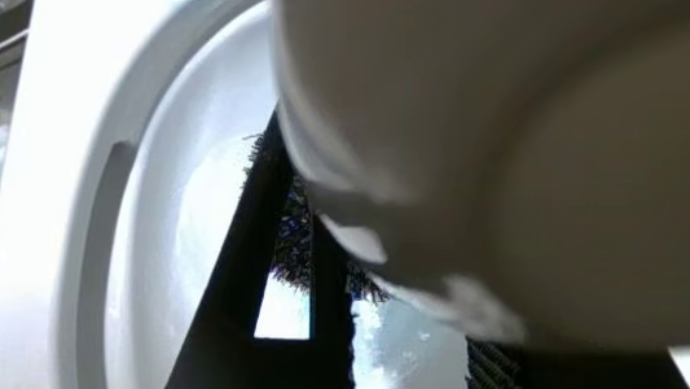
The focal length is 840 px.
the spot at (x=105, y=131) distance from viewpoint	44 centimetres
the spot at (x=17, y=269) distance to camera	44 centimetres
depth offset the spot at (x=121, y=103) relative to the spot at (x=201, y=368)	36 centimetres
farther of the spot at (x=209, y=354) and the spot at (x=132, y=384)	The spot at (x=132, y=384)
